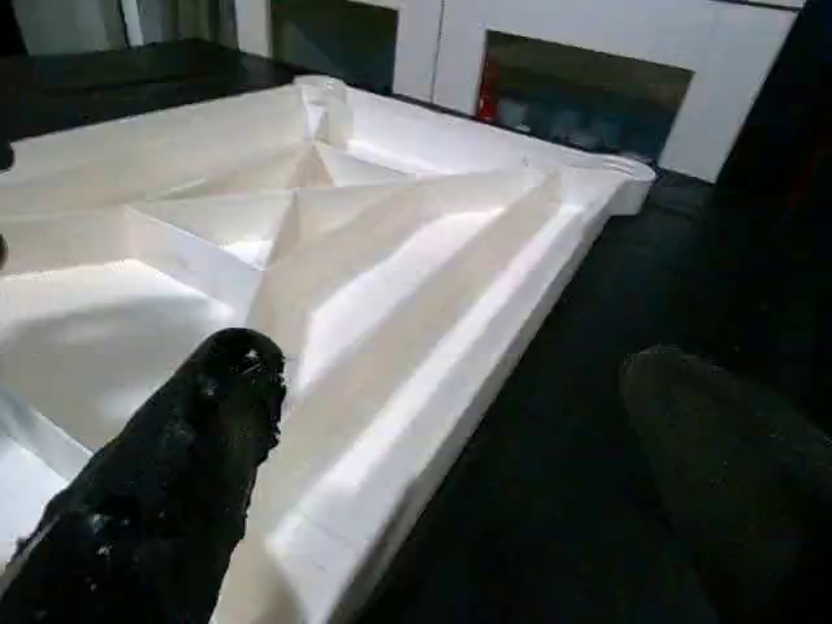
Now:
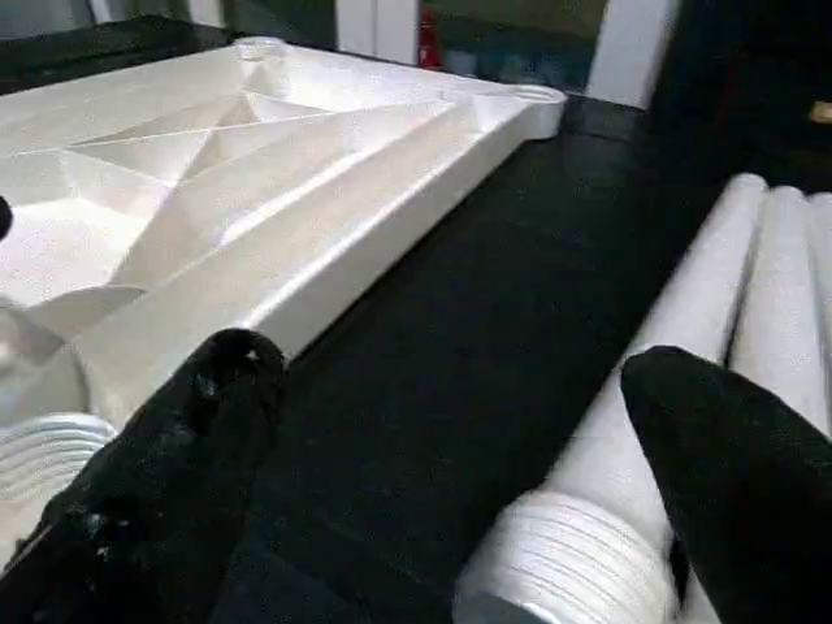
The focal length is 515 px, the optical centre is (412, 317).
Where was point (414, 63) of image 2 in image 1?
[473, 113]
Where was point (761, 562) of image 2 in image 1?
on the gripper
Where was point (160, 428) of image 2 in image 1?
on the gripper
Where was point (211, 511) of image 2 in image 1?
on the gripper
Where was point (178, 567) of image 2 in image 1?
on the gripper
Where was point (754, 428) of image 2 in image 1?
on the gripper
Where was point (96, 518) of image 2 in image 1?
on the gripper
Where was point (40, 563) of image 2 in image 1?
on the gripper
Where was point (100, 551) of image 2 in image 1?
on the gripper
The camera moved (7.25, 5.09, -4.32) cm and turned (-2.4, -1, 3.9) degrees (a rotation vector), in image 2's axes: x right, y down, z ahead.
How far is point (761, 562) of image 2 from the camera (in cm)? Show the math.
Match in image 1: it moves with the camera, so can't triangulate
Estimated depth ≈ 6.2 cm
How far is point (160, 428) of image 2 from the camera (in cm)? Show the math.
Match in image 1: it moves with the camera, so can't triangulate
Estimated depth ≈ 6.7 cm
